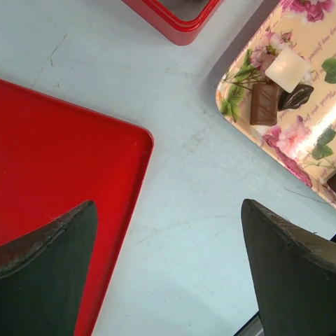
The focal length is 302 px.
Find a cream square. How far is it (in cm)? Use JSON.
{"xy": [288, 68], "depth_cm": 24.1}
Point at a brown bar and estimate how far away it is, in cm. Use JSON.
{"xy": [264, 103], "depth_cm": 24.9}
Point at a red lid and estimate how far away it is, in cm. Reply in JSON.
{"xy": [13, 161], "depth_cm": 27.6}
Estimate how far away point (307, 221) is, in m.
0.292
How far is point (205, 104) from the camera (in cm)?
26.7
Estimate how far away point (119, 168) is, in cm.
27.8
